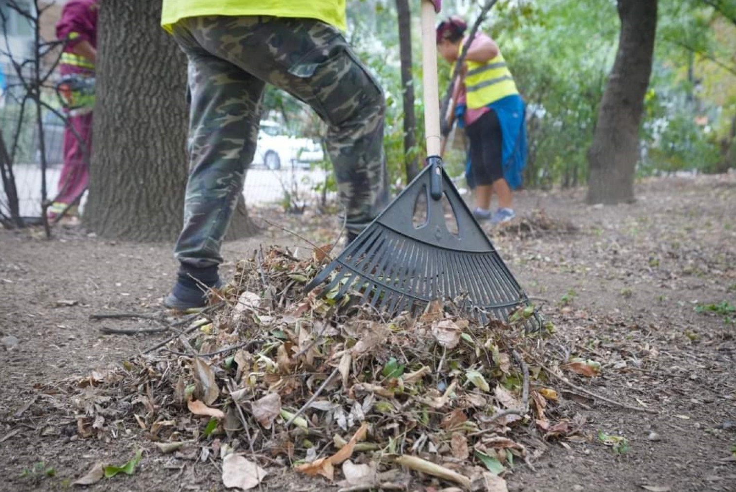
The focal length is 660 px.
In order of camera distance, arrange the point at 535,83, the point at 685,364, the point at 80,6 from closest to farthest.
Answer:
1. the point at 685,364
2. the point at 80,6
3. the point at 535,83

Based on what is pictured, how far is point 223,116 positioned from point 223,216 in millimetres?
377

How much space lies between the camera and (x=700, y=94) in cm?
1542

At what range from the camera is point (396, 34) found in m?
22.4

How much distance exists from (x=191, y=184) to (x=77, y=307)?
0.80 m

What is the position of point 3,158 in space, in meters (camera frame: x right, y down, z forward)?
(-2.43, -0.58, 4.38)

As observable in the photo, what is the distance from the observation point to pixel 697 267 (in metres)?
4.26

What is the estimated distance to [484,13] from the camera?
4711 millimetres

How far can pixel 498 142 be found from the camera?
584 cm

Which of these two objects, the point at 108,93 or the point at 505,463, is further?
the point at 108,93

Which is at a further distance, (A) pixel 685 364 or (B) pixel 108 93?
(B) pixel 108 93

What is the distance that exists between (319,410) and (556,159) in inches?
323

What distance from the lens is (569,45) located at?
1197cm

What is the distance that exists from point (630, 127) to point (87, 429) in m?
7.14

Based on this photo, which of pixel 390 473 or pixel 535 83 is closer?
pixel 390 473

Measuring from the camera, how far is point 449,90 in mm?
5437

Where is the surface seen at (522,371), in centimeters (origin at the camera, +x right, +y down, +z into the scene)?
(45, 37, 191)

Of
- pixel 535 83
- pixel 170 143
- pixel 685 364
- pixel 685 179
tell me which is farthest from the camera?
pixel 685 179

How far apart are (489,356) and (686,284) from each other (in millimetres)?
2472

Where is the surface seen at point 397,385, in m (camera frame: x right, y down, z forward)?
(0.07, 0.36, 1.68)

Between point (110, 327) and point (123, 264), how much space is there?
1144mm

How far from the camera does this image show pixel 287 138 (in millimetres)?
6037

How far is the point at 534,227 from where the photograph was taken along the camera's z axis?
17.6 ft
